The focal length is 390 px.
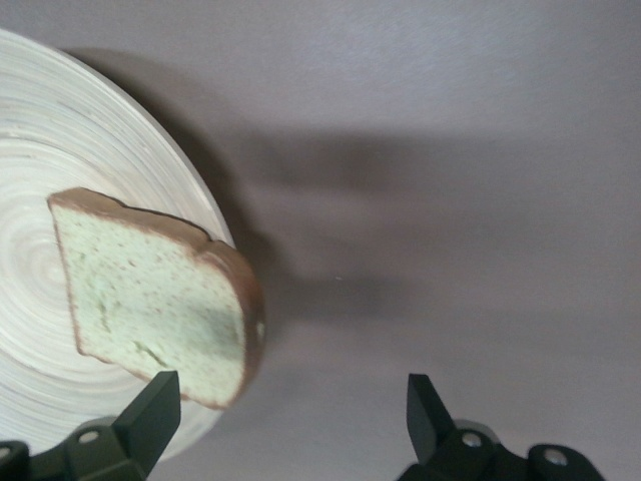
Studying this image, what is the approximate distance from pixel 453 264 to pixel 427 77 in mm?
108

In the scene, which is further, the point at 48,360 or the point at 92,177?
the point at 48,360

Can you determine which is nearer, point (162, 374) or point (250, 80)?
point (162, 374)

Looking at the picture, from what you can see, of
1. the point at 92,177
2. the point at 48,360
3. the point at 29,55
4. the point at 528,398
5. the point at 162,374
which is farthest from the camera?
the point at 48,360

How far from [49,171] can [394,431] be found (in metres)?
0.30

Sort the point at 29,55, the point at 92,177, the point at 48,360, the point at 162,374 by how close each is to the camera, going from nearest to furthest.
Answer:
1. the point at 162,374
2. the point at 29,55
3. the point at 92,177
4. the point at 48,360

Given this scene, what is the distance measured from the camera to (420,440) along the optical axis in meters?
0.13

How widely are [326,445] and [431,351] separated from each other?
118 mm

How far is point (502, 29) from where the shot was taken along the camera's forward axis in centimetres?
19.1

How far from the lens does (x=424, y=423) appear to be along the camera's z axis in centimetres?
12.3

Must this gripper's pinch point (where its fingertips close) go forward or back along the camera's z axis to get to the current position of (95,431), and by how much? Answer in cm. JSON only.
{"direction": "back", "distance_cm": 5.5}

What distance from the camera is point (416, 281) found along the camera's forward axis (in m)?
0.24

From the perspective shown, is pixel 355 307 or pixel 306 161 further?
pixel 355 307

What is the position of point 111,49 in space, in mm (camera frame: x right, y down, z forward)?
(-123, -112, 224)

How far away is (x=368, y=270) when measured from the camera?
0.805 feet

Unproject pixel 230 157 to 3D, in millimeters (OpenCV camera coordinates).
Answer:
(-56, -51, 235)

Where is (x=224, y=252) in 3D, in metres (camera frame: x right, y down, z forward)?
(-0.052, 0.005, 0.204)

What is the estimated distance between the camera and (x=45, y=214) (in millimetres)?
260

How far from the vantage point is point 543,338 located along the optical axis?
0.800ft

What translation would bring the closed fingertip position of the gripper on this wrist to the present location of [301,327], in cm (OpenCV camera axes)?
(-0.4, -0.1, 10.3)

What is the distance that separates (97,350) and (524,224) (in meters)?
0.29

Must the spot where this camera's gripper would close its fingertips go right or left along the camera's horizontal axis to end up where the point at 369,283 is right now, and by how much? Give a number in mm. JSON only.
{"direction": "right", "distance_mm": 40}

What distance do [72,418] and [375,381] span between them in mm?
240

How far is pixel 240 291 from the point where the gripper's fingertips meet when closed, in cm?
5.9

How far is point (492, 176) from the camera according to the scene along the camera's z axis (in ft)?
0.71

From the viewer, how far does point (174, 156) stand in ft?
0.67

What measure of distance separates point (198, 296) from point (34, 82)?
0.15m
